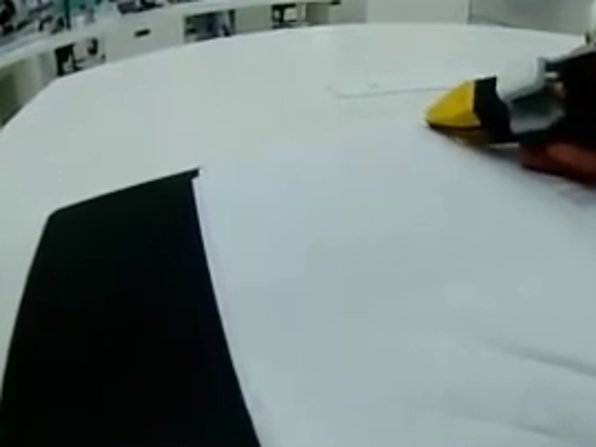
Of the spot at pixel (508,392) and the spot at pixel (399,268), the one with the larger depth is the spot at pixel (399,268).
The real-world distance between the spot at pixel (238,383) and the spot at pixel (220,158) is approximately 8.5 inches.
Looking at the spot at pixel (220,158) and the spot at pixel (238,383), the camera sits closer to the spot at pixel (238,383).
In this image, the depth of the spot at pixel (67,319) is roughly 8.0 inches.
Straight-line distance, the spot at pixel (399,268) to the spot at pixel (557,160): 5.5 inches.
